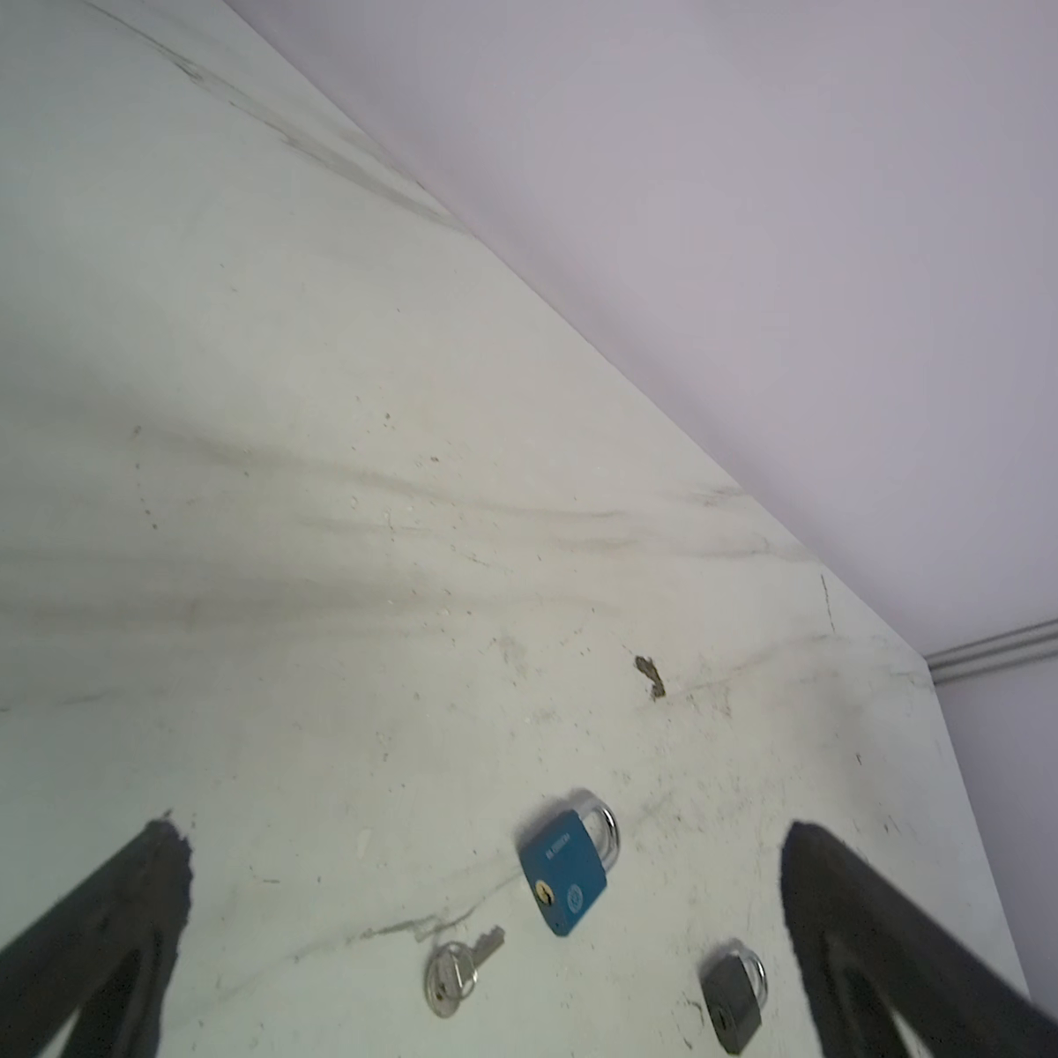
Given the black padlock near 733,982 and the small blue padlock near 562,861, return the one closer to the camera. Answer in a sentence.
Of the black padlock near 733,982 and the small blue padlock near 562,861, the camera is closer to the small blue padlock.
How much jaw opening does the small blue padlock near 562,861 require? Measure in cm. No need to be exact. Answer in a sentence.
Side to side, the width of the small blue padlock near 562,861 is about 4 cm.
